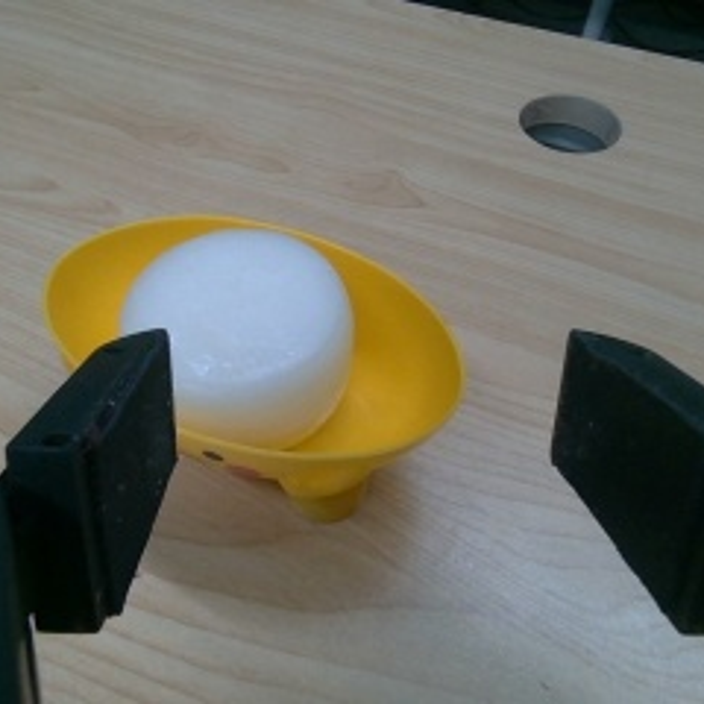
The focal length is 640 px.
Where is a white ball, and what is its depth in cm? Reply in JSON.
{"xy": [242, 291], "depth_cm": 17.4}
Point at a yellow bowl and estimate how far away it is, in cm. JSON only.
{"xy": [406, 374], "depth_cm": 19.0}
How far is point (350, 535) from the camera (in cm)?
19.9
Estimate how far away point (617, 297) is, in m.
0.253
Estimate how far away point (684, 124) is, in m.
0.318
